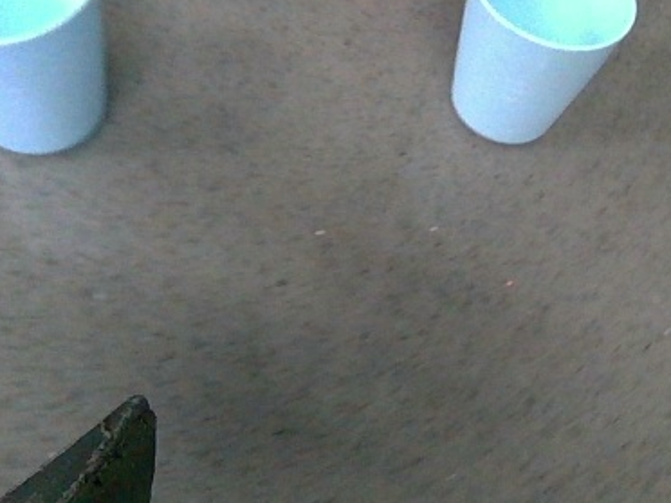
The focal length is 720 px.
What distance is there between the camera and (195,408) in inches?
11.06

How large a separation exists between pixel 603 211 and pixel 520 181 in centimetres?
4.5

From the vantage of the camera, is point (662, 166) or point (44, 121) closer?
point (44, 121)

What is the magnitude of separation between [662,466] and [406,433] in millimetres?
110

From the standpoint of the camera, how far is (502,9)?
34.7cm

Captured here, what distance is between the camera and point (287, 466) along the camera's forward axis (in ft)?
0.90

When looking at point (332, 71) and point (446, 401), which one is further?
point (332, 71)

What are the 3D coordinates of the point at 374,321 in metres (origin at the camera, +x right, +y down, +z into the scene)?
(0.017, 0.030, 0.309)

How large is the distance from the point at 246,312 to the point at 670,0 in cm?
35.1

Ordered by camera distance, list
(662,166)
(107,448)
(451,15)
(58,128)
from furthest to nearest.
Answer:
(451,15), (662,166), (58,128), (107,448)

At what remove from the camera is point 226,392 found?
0.937ft

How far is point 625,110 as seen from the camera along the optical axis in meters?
0.39

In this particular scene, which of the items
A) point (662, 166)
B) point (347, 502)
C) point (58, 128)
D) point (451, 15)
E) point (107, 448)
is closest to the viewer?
point (107, 448)

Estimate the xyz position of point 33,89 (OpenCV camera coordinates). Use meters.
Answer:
(-0.118, -0.064, 0.290)

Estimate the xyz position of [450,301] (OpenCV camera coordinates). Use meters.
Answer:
(0.051, 0.022, 0.318)

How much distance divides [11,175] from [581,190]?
0.27 meters

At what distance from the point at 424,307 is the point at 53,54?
0.18m

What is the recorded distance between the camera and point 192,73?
1.207 feet

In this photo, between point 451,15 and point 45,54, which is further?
point 451,15

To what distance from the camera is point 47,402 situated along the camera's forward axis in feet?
0.91

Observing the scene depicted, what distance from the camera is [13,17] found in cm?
32.3

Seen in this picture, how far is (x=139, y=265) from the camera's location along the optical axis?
0.31m

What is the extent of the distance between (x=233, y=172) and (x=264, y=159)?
0.02 metres
